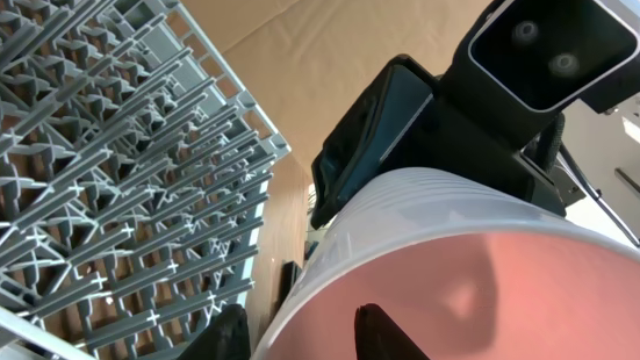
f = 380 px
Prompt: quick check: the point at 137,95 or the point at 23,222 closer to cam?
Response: the point at 23,222

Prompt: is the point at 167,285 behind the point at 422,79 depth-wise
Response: yes

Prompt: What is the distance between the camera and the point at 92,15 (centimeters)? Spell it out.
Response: forty-five centimetres

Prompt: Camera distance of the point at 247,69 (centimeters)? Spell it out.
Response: eighty-four centimetres

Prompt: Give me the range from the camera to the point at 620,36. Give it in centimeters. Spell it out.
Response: thirteen centimetres

